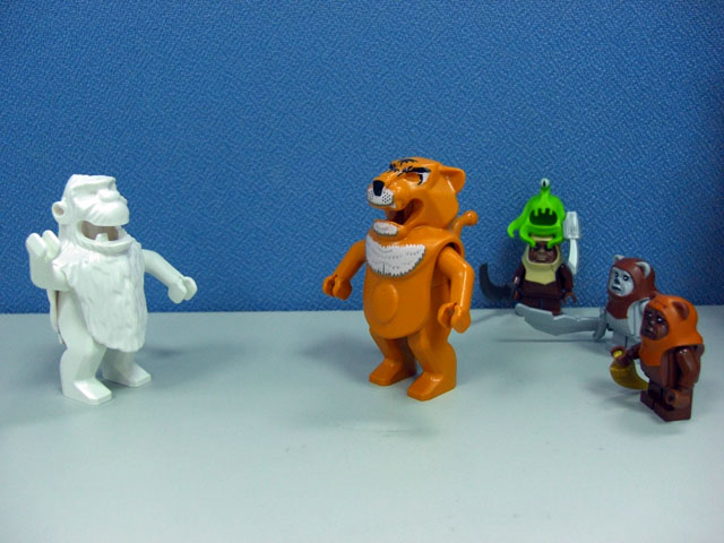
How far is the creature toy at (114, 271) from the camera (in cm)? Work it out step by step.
Edge pixels: (105, 175), (105, 401)
True size ≈ 7.2 cm
Apparent size = 401 - 175 = 226 px
Focal length ≈ 790 px
Distance from the camera = focal length * true size / apparent size = 790 * 7.2 / 226 = 25.2 cm
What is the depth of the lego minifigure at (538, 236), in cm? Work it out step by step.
Edge pixels: (544, 178), (544, 311)
True size ≈ 5.5 cm
Apparent size = 311 - 178 = 133 px
Distance from the camera = focal length * true size / apparent size = 790 * 5.5 / 133 = 32.7 cm
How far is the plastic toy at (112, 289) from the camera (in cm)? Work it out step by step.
Edge pixels: (105, 175), (105, 401)
True size ≈ 7.2 cm
Apparent size = 401 - 175 = 226 px
Distance from the camera = focal length * true size / apparent size = 790 * 7.2 / 226 = 25.2 cm
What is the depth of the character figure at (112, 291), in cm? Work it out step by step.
Edge pixels: (103, 175), (103, 402)
True size ≈ 7.2 cm
Apparent size = 402 - 175 = 227 px
Distance from the camera = focal length * true size / apparent size = 790 * 7.2 / 227 = 25.1 cm
